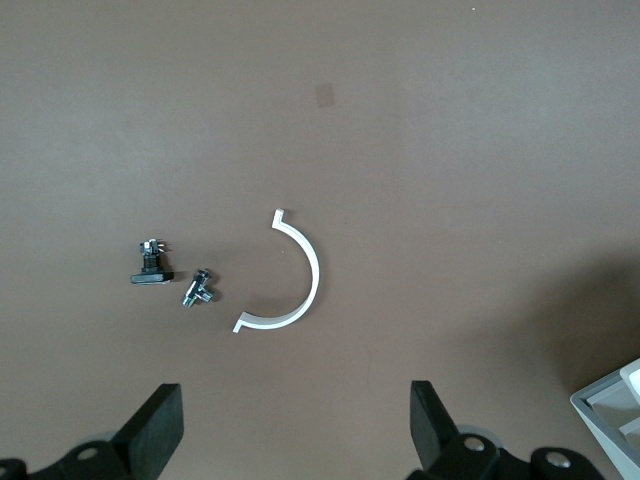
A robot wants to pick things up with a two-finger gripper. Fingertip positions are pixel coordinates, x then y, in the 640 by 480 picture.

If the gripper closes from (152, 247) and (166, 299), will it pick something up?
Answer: No

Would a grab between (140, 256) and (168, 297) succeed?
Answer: No

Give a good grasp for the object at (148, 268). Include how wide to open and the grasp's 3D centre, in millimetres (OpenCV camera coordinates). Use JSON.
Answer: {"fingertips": [[128, 265], [182, 271]], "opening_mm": 83, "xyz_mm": [-248, 36, 572]}

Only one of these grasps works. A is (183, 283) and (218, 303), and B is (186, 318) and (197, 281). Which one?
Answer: A

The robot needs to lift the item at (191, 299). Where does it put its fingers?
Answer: [[186, 281], [219, 297]]

